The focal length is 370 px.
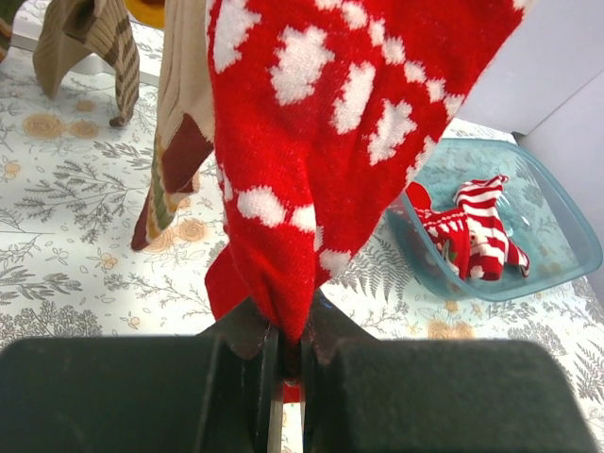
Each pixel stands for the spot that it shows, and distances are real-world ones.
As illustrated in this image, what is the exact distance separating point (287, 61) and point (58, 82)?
46.0 centimetres

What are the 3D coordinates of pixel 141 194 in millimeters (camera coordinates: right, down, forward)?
(-172, -39, 413)

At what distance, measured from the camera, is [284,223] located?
77 millimetres

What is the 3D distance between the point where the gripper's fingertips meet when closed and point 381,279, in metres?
0.350

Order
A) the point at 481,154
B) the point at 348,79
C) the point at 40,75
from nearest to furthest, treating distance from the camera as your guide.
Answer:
the point at 348,79 < the point at 40,75 < the point at 481,154

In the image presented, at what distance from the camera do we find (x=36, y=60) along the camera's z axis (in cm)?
42.0

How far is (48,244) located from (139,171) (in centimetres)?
12.6

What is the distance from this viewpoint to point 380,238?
515 mm

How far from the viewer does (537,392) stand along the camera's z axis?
3.1cm

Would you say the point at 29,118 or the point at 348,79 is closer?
the point at 348,79

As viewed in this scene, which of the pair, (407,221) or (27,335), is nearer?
(27,335)

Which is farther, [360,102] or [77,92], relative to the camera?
[77,92]

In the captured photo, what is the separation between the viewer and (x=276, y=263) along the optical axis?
0.080 m

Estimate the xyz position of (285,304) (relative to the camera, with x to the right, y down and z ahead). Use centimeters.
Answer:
(-0.2, 1.7, 8.3)

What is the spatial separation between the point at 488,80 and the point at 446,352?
84.1 centimetres

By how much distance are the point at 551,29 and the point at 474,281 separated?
1.587ft

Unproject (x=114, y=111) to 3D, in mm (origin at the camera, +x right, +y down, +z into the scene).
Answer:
(-224, -147, 458)

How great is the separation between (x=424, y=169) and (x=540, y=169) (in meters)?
0.202

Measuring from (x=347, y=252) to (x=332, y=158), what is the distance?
0.080 ft

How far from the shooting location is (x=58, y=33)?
14.78 inches

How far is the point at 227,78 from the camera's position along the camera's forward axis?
0.236 feet

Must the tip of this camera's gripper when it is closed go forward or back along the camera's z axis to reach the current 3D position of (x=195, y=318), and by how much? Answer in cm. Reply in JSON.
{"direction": "forward", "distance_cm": 21.6}

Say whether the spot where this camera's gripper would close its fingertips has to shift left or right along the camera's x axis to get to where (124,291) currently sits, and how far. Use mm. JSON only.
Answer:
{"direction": "left", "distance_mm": 162}

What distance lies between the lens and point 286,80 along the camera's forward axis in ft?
0.233

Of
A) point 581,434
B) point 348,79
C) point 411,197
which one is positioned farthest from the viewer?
point 411,197

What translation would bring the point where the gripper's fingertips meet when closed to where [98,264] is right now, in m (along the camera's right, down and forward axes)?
(-0.189, 0.016, 0.208)

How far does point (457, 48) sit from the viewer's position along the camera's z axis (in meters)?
0.074
